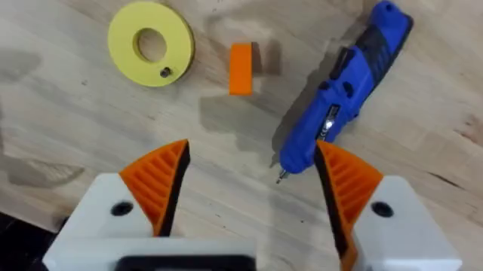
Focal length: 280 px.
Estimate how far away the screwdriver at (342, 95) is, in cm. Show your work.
True size ≈ 5.0 cm
Endpoints: (323, 81), (361, 108)
Apparent size = √((361 − 323)² + (108 − 81)²) = 47 px
Distance = focal length × true size ÷ apparent size = 280 × 5.0 ÷ 47 = 29.8 cm
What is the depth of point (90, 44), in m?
0.311
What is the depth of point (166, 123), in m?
0.346
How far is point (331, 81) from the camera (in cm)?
29.4
